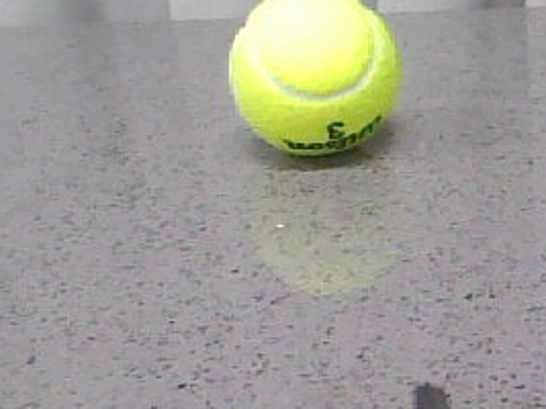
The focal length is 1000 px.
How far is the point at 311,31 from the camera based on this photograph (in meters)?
0.395

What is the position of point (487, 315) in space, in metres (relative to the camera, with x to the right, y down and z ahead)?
(0.062, 0.032, 0.284)

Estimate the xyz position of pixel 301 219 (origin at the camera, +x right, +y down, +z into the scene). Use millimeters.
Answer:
(10, 5, 362)

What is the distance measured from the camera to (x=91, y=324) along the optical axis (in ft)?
1.012

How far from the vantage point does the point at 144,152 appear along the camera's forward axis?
0.444 m

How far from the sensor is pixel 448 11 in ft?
2.094

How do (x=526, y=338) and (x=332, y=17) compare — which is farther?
(x=332, y=17)

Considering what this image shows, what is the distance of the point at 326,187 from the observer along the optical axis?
1.271 ft

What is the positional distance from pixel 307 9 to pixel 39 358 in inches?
7.06

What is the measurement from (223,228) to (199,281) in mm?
40

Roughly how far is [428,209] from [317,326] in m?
0.086

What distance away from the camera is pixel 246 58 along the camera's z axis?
0.406 meters

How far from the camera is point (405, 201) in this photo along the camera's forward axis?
1.204 ft

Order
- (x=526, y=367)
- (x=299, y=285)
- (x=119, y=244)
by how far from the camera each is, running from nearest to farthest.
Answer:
(x=526, y=367), (x=299, y=285), (x=119, y=244)

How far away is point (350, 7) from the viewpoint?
1.334 feet

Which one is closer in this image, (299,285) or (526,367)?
(526,367)

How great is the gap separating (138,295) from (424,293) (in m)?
0.090

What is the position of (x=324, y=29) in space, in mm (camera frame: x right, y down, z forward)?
(20, -68, 395)

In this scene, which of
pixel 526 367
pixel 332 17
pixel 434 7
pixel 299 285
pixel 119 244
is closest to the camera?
pixel 526 367

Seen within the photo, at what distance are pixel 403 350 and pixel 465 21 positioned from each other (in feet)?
1.230

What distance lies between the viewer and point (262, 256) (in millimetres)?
338

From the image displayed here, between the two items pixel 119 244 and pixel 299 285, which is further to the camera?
pixel 119 244
